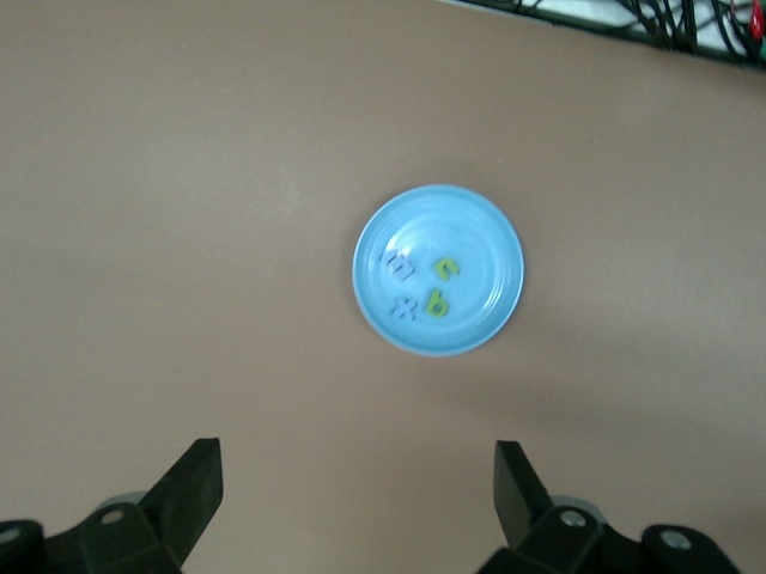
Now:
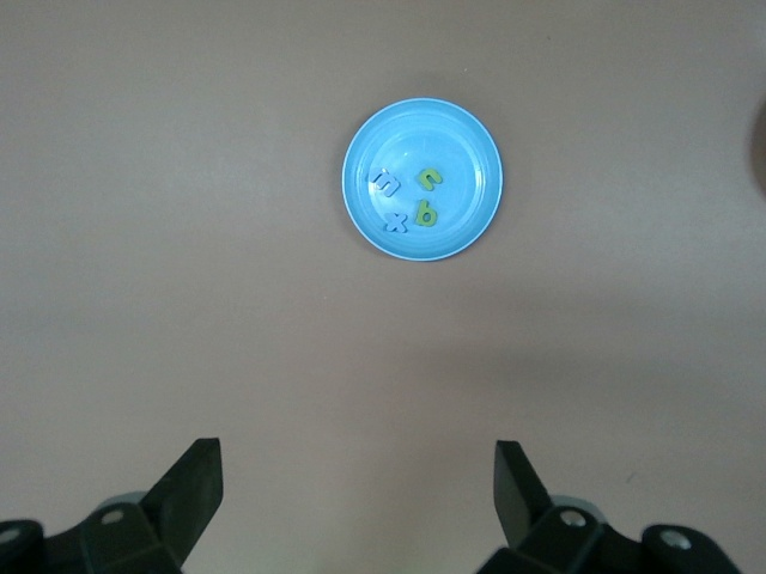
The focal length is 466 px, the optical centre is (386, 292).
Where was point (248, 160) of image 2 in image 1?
[261, 223]
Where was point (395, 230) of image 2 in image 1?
[402, 316]
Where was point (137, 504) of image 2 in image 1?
on the gripper
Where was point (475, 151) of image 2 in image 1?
[498, 246]
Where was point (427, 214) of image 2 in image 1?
[438, 305]
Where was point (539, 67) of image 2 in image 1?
[576, 168]
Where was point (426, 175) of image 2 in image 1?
[443, 264]
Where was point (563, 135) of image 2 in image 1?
[592, 241]
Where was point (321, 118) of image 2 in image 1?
[342, 191]
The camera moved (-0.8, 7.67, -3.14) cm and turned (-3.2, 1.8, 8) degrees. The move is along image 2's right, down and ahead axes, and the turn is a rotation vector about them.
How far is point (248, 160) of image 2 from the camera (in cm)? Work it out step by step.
Match in image 1: (261, 223)
Lens distortion: small
Without the rotation = (261, 223) rotated by (3.2, -1.8, -8) degrees = (234, 215)
Disparity in y = 215 - 160 = 55 px
Pixels from centre = 215 - 292 = -77 px
Depth = (focal length · move down - pixels from centre · move ahead) / disparity = (466 · 7.67 - (-77) · (-3.14)) / 55 = (3574.22 - 241.78) / 55 = 3332.44 / 55 = 60.6 cm
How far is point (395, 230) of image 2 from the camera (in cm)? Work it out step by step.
Match in image 1: (402, 316)
Lens distortion: small
Without the rotation = (402, 316) rotated by (3.2, -1.8, -8) degrees = (389, 289)
Disparity in y = 289 - 230 = 59 px
Pixels from centre = 289 - 292 = -3 px
Depth = (focal length · move down - pixels from centre · move ahead) / disparity = (466 · 7.67 - (-3) · (-3.14)) / 59 = (3574.22 - 9.42) / 59 = 3564.8 / 59 = 60.4 cm
